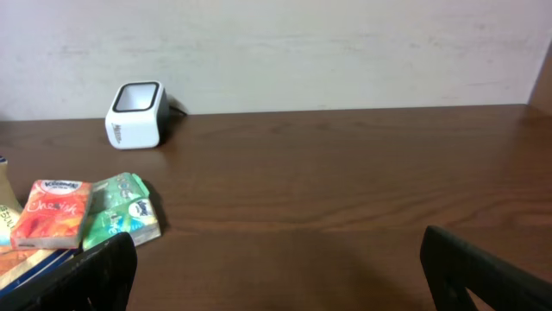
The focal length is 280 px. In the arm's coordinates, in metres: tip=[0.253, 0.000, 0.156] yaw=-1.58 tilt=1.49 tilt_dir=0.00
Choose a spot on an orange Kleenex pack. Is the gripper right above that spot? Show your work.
Orange Kleenex pack: pixel (48, 225)
Spot straight below the gripper: below the image
Error right in the image ≈ -0.217 m
Error up in the image ≈ 0.126 m
Image right, in the arm's axes = (cos(yaw), sin(yaw)) = (cos(-1.58), sin(-1.58)) = (-0.009, -1.000)
Image up, in the arm's axes = (-sin(yaw), cos(yaw)) = (1.000, -0.009)
Move = error right · image right + error up · image up = -0.217 · (-0.009, -1.000) + 0.126 · (1.000, -0.009) = (0.128, 0.216) m
Goal = tip + move = (0.253, 0.000) + (0.128, 0.216) = (0.381, 0.216) m
Distance to move = √(0.128² + 0.216²) = 0.251 m
Lined up (within 0.02 m)? 0.251 ≥ 0.02, so no
